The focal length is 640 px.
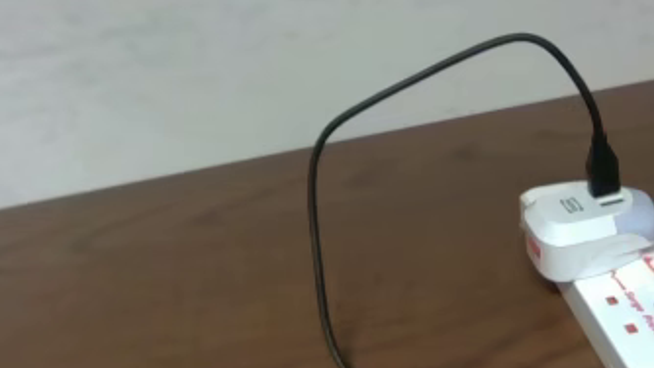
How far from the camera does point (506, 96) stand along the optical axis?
595 mm

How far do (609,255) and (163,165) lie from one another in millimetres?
434

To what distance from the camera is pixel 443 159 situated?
21.12 inches

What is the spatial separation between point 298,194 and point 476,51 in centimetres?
20.1

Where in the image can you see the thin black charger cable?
(316, 233)

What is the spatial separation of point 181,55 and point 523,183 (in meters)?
0.316

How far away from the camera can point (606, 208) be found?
1.064 ft

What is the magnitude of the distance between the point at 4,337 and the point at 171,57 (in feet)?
0.867

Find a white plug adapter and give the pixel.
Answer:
(584, 224)

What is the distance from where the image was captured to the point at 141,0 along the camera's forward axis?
1.835 feet

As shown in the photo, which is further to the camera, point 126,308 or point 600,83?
point 600,83

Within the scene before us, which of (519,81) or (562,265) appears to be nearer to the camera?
(562,265)

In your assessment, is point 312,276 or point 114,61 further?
point 114,61

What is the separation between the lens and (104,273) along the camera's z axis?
49.8 centimetres

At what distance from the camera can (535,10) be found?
0.558 m

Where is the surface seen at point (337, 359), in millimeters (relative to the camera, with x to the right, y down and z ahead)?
(7, 97, 348)

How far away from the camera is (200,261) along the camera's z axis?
48.0 cm

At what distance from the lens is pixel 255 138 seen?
0.614m

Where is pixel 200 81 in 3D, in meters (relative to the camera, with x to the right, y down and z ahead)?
(-0.111, -0.092, 0.590)
